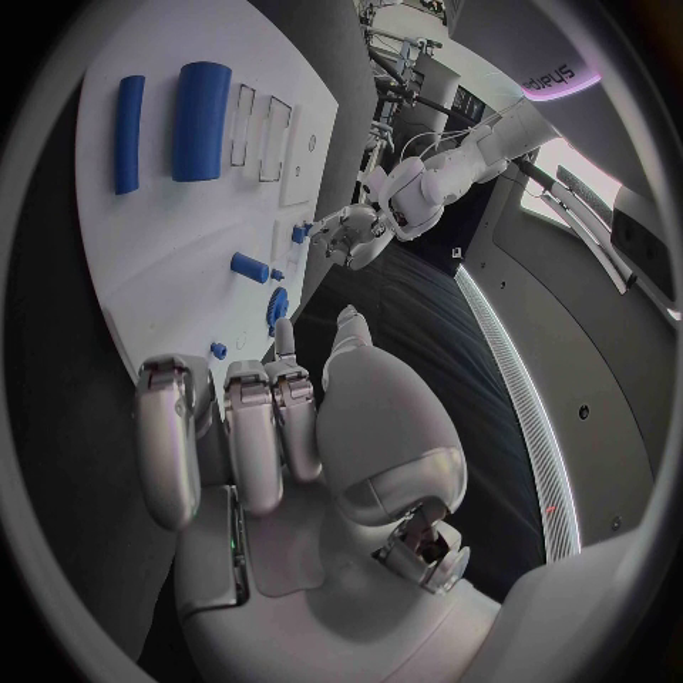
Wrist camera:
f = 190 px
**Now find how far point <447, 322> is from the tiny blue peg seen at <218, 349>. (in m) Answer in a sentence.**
The 3D distance between the tiny blue peg seen at <218, 349> and point <447, 322> comes to 1.773 meters.

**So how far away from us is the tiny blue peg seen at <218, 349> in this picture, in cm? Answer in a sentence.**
In this image, the depth of the tiny blue peg seen at <218, 349> is roughly 17.2 centimeters.

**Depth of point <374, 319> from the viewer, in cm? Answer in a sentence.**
The estimated depth of point <374, 319> from the camera is 122.0 centimeters.

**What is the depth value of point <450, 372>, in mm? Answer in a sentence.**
Point <450, 372> has a depth from the camera of 1119 millimeters.

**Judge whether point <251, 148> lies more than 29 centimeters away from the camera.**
no

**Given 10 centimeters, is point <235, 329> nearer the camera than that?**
no

